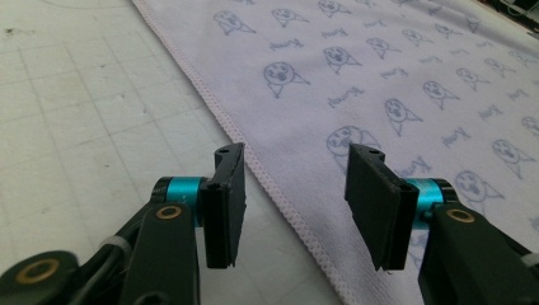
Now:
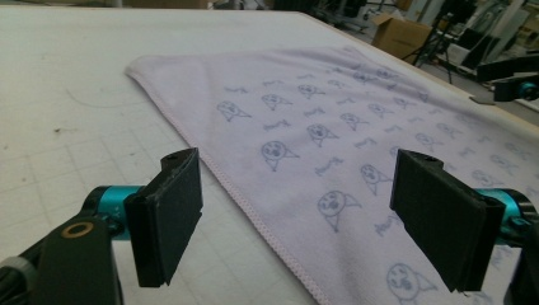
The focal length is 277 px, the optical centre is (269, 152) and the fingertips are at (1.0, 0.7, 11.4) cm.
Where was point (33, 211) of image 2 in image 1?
out of view
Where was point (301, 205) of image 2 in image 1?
[306, 140]
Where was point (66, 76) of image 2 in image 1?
out of view
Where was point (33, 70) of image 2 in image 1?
out of view
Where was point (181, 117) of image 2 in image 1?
[168, 26]
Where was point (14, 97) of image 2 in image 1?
out of view
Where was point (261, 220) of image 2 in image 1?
[253, 154]
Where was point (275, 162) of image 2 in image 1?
[279, 87]
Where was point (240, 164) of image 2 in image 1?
[236, 86]
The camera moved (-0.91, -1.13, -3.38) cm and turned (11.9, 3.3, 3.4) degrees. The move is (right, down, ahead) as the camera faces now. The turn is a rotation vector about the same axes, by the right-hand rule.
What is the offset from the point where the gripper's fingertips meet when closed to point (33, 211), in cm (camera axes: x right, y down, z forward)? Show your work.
Match in image 1: out of view, so can't triangulate
Estimated depth ~ 13.6 cm
Right of the camera = (x - centre x) * depth / focal length = (33 - 269) * 13.6 / 277 = -11.6 cm
Down from the camera = (y - centre y) * depth / focal length = (211 - 152) * 13.6 / 277 = 2.9 cm
From the fingertips = (right, down, depth) - fingertips = (-11.6, 2.9, 13.6) - (1.0, 0.7, 11.4) = (-12.6, 2.2, 2.2) cm
Between the fingers? no
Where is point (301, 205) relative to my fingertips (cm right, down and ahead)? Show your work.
Match in image 1: (306, 140)
Lens distortion: small
With the camera's turn undone = (306, 140) rotated by (-11.9, -3.3, -3.4) degrees = (291, 196)
Disparity in x = 291 - 301 = -10 px
Pixels from centre = 291 - 269 = 22 px
Depth = (focal length * move right - pixels from centre * move ahead) / disparity = (277 * (-0.91) - 22 * (-3.38)) / (-10) = (-252.07 - (-74.36)) / (-10) = -177.71 / (-10) = 17.8 cm
Right of the camera = (x - centre x) * depth / focal length = (301 - 269) * 17.8 / 277 = 2.1 cm
Down from the camera = (y - centre y) * depth / focal length = (205 - 152) * 17.8 / 277 = 3.4 cm
From the fingertips = (right, down, depth) - fingertips = (2.1, 3.4, 17.8) - (1.0, 0.7, 11.4) = (1.1, 2.7, 6.4) cm
Between the fingers? no
